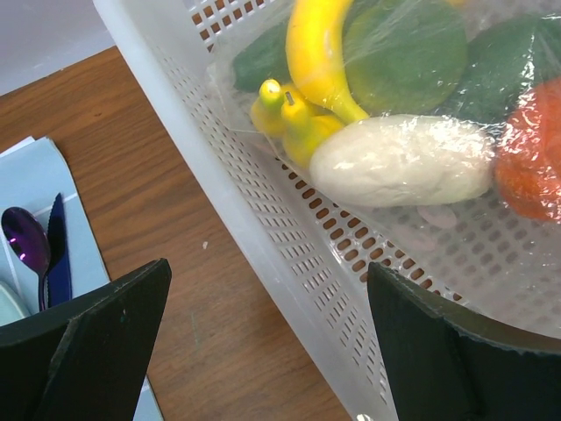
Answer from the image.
**What's the z-distance of point <441, 101> from the camera? Measure in cm.**
18.8 centimeters

**what depth is point <63, 109> at
Measure in cm.**
30.2 centimeters

**need distance point <481, 22> to point <441, 101>
Measure in cm.**
5.0 centimeters

**How far off is point <63, 109> from point <223, 38>? Measure in cm.**
16.6 centimeters

